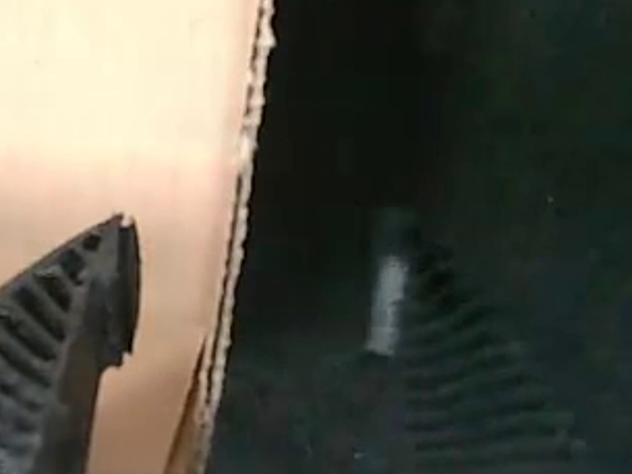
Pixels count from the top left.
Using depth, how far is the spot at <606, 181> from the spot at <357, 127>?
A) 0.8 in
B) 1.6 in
B
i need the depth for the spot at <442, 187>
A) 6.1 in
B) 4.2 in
A
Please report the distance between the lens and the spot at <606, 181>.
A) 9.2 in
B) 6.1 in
B
